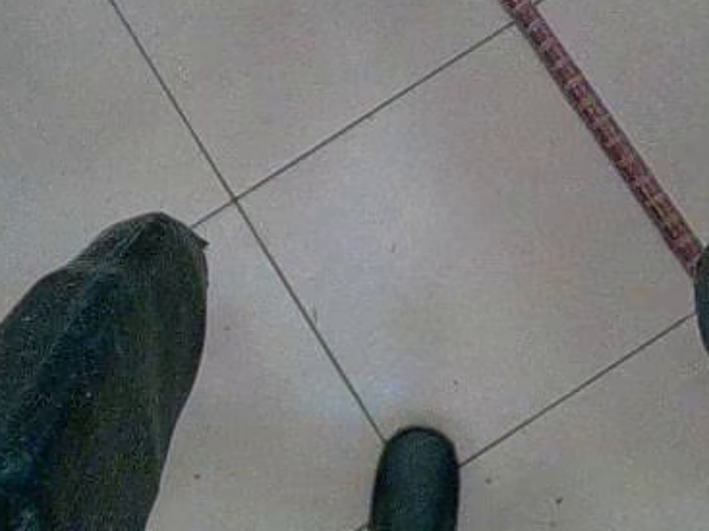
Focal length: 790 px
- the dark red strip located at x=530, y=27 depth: 68.7 cm.
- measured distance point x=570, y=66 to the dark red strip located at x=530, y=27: 5.1 cm.
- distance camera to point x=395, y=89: 69.8 cm.
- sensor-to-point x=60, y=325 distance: 7.0 cm.
